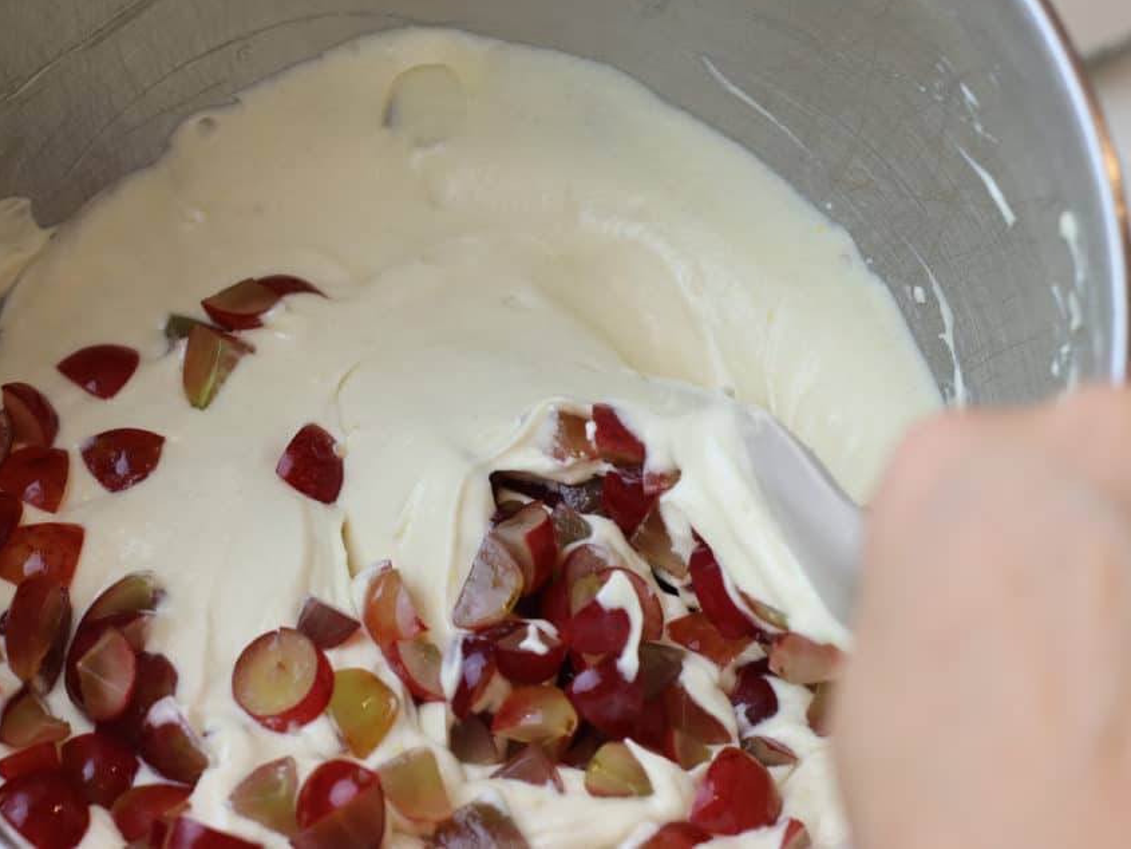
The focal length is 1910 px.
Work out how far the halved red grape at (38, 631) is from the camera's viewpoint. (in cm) approx. 34 cm
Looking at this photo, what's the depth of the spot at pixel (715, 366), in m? approx. 0.38 m
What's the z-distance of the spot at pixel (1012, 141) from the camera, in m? approx. 0.33 m
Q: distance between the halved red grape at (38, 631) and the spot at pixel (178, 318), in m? approx. 0.07 m
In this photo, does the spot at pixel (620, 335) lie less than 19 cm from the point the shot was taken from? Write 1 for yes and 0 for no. 0
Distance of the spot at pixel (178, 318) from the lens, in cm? approx. 38 cm
